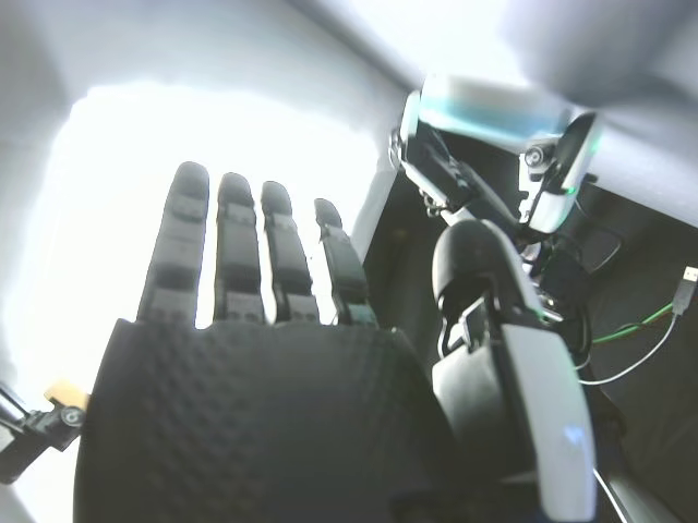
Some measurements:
Camera-to-spot at pixel (4,118) range?
0.294 meters

